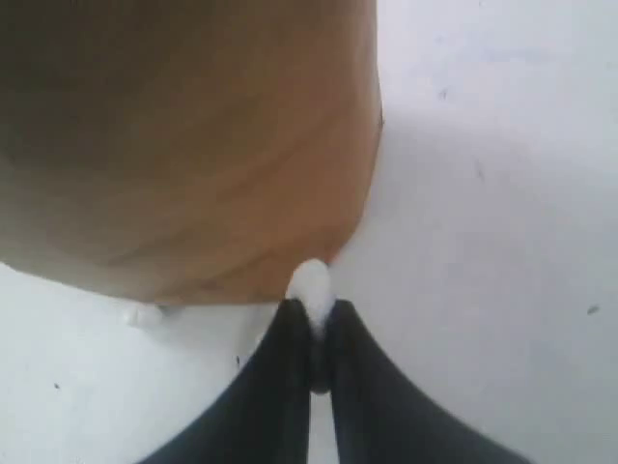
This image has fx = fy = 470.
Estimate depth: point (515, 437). Somewhere near 24.8 cm.
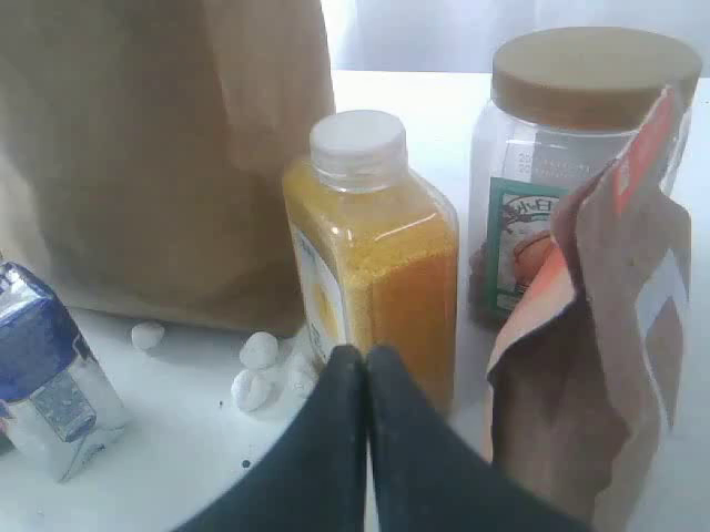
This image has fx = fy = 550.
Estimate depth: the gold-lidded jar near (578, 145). Somewhere near 24.7 cm.
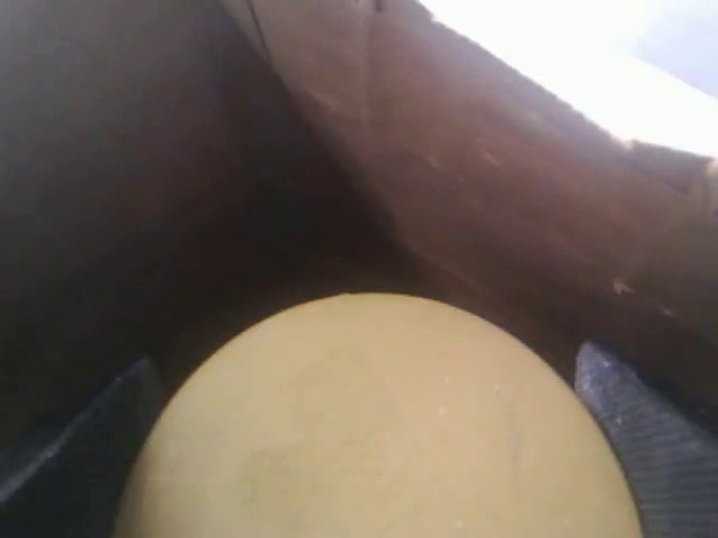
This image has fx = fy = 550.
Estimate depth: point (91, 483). Somewhere near 8.9 cm.
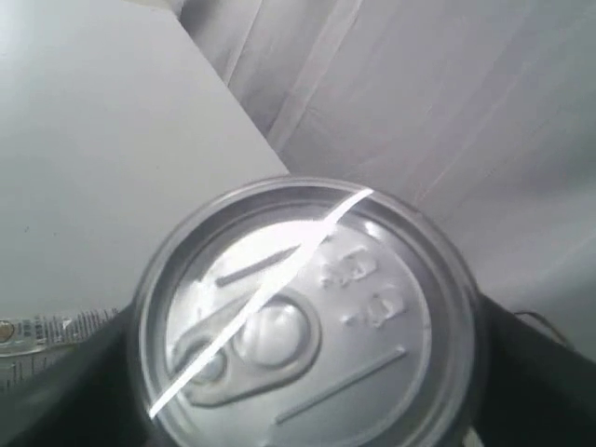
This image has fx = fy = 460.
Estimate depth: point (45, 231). Somewhere near 53.8 cm.
